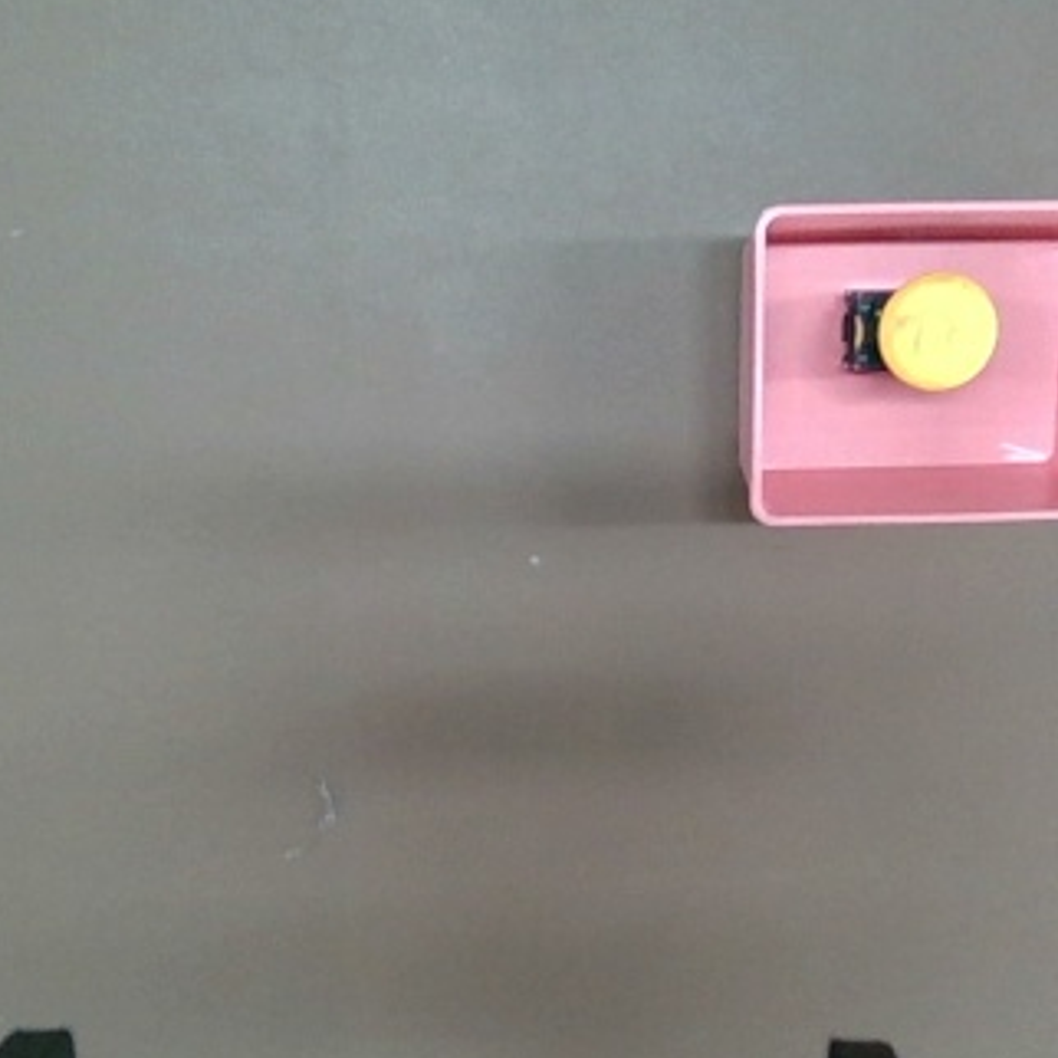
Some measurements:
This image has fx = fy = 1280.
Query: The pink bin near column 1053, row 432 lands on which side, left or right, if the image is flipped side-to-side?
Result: left
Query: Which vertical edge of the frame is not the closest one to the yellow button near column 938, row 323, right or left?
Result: left
